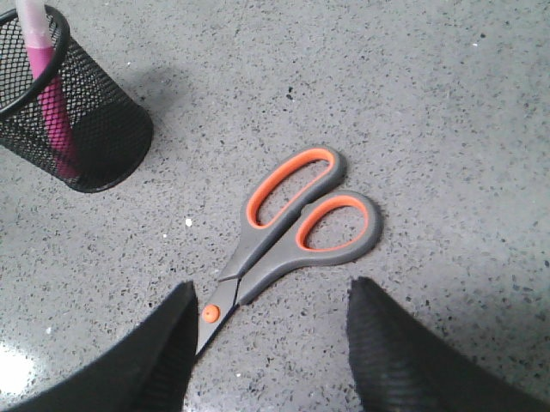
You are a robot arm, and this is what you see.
the spot at (382,221) z-depth - 23.8 cm
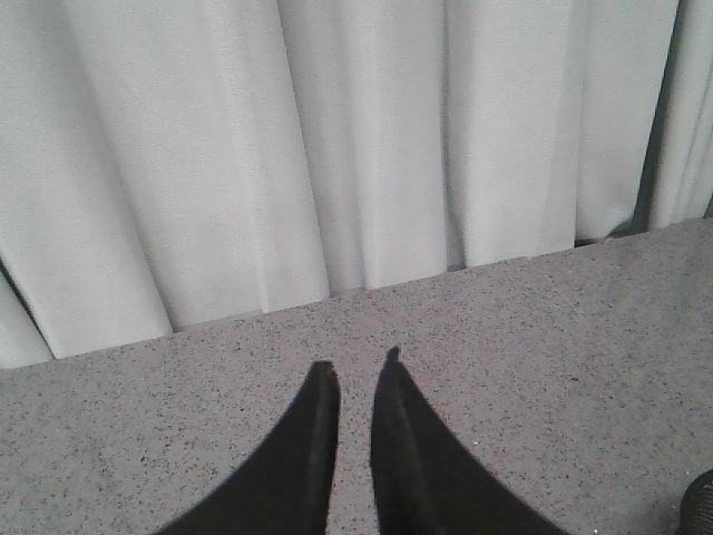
the spot at (408,445) z-depth - 8.1 cm
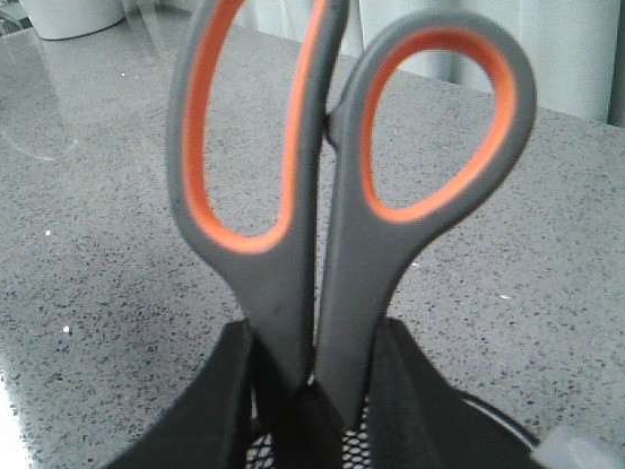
the spot at (144,84) z-depth - 64.9 cm
